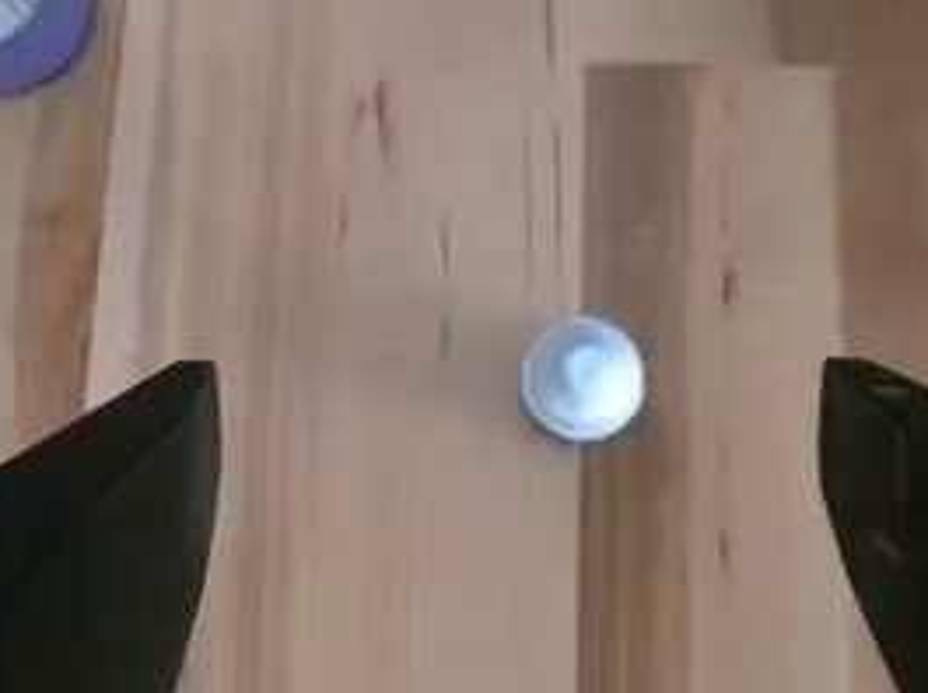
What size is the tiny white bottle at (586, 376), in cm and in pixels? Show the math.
Actual size ≈ 1.8 cm
Endpoints: (540, 423), (630, 334)
Size in the image = √((630 − 540)² + (423 − 334)²) = 127 px
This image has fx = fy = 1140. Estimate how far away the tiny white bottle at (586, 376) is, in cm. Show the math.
Distance = focal length × actual size / size in the image = 1140 × 1.8 / 127 = 16.2 cm
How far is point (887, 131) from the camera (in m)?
0.20
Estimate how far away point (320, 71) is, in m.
0.21
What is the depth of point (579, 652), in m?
0.19
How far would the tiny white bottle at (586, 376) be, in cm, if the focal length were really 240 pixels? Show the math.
Distance = focal length × actual size / size in the image = 240 × 1.8 / 127 = 3.4 cm
